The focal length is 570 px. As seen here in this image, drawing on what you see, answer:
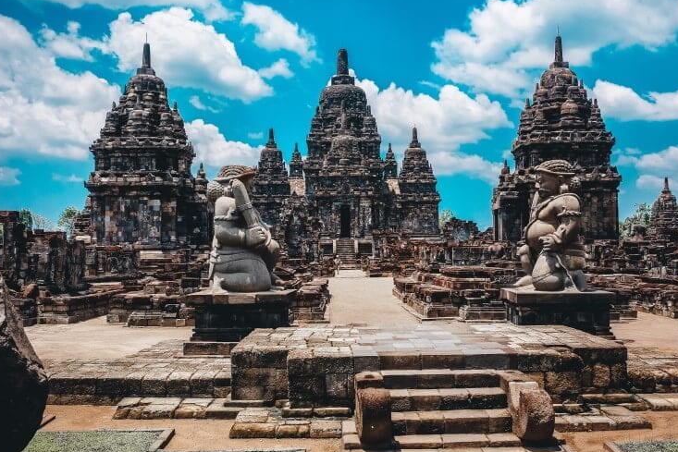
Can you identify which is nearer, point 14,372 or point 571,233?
point 14,372

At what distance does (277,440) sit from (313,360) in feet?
2.44

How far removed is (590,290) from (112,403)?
6237mm

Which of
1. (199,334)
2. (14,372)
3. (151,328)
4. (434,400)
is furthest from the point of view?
(151,328)

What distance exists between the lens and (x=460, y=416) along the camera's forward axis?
4.84 meters

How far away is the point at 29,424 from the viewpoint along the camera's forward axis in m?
3.44

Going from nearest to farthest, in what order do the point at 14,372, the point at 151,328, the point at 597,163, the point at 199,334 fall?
1. the point at 14,372
2. the point at 199,334
3. the point at 151,328
4. the point at 597,163

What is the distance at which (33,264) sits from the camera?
14.5 m

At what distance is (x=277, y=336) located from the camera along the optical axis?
252 inches

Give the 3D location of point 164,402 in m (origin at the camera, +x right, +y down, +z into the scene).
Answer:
(-1.72, 1.74, 5.68)

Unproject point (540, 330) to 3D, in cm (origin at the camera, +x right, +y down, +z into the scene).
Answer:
(243, 126, 686)

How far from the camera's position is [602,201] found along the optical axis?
30134 mm

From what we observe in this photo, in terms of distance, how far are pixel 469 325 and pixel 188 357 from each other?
3.64 metres

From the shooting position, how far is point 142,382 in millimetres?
5922

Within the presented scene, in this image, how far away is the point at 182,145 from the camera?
107 feet

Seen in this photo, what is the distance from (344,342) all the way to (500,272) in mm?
8938

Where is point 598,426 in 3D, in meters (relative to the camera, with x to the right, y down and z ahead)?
(2.26, 1.74, 4.95)

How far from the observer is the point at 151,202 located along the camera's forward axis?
30458 mm

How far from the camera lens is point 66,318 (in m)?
12.4

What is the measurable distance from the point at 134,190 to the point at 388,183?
98.6 ft

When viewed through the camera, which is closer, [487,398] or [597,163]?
[487,398]

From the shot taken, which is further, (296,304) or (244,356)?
(296,304)

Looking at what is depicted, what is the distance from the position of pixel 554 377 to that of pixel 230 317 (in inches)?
158
